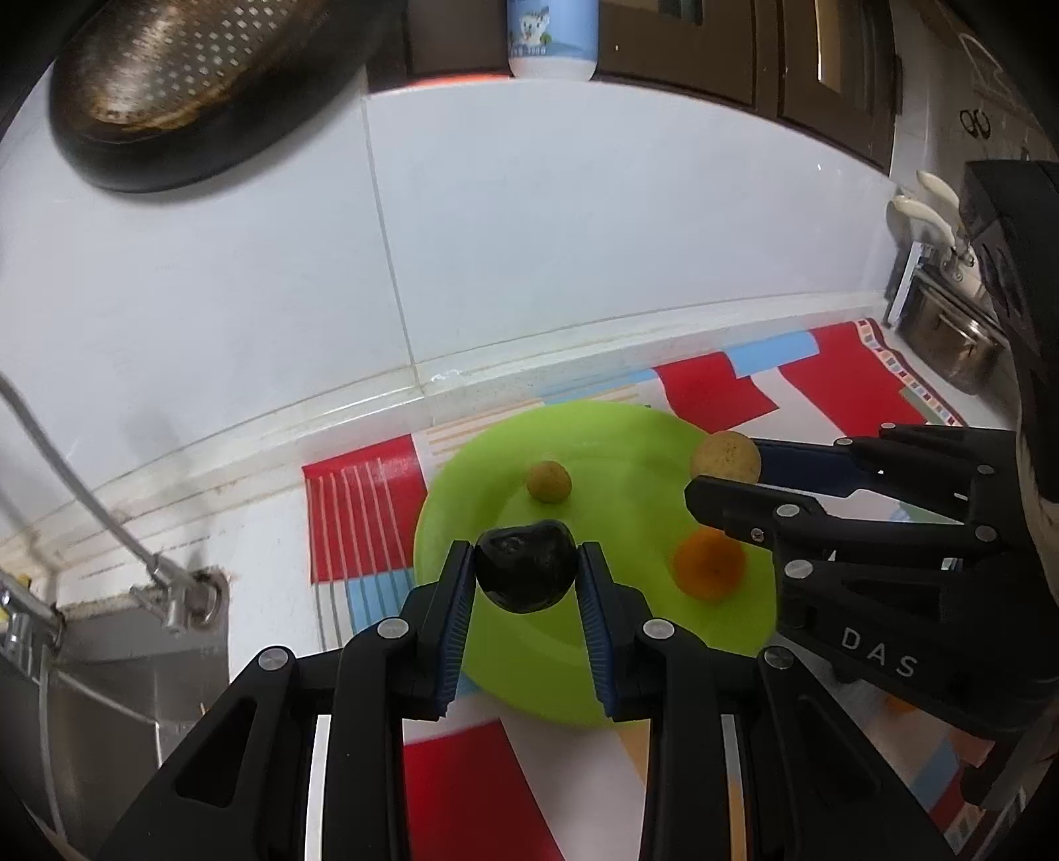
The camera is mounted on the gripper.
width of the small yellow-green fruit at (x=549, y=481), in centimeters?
Probably around 2.9 centimeters.
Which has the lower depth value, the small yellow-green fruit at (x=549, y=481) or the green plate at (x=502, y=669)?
the green plate
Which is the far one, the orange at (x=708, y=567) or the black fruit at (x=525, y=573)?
The orange is further away.
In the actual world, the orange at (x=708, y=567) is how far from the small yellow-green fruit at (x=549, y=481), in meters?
About 0.106 meters.
